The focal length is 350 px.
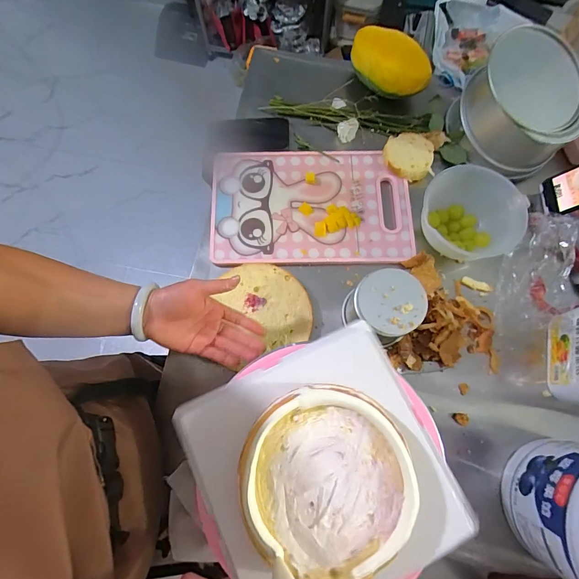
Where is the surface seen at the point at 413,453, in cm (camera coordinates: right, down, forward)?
(14.9, 19.6, 41.7)

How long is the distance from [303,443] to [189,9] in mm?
2002

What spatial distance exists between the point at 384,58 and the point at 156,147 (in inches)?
45.79

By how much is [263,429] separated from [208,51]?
187.6 cm

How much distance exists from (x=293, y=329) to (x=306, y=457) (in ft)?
0.740

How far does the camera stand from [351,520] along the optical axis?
0.356m

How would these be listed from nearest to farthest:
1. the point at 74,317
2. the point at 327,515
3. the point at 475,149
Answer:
the point at 327,515
the point at 74,317
the point at 475,149

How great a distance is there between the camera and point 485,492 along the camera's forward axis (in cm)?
55.7

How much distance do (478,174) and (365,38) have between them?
1.195 ft

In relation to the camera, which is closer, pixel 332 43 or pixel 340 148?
pixel 340 148

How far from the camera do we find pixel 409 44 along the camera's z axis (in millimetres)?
671

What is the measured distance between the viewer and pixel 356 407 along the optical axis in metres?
0.383

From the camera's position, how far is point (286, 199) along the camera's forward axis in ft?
2.069

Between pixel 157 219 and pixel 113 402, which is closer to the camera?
pixel 113 402

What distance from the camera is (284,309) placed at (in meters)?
0.576

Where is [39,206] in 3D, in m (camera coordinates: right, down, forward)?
(-1.035, -0.346, 1.439)

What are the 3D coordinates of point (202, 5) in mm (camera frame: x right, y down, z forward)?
(-399, -1306, 1599)

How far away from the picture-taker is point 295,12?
4.509 feet

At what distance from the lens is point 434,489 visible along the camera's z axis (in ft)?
1.311

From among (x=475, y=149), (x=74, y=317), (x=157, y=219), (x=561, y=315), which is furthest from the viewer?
(x=157, y=219)

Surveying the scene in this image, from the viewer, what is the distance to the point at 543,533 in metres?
0.430

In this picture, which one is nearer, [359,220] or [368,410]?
[368,410]

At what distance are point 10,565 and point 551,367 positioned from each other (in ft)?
2.246
